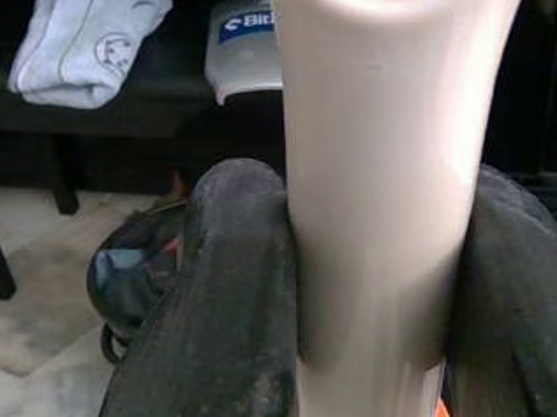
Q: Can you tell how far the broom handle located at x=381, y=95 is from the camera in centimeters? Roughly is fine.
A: 6
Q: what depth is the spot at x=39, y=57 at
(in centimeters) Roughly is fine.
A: 90
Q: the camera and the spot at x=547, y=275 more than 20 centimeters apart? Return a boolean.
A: false
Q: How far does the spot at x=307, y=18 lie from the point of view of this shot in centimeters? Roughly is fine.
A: 6
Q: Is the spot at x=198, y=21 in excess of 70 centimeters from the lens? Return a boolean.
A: true
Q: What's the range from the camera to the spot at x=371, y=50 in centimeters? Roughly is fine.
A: 6
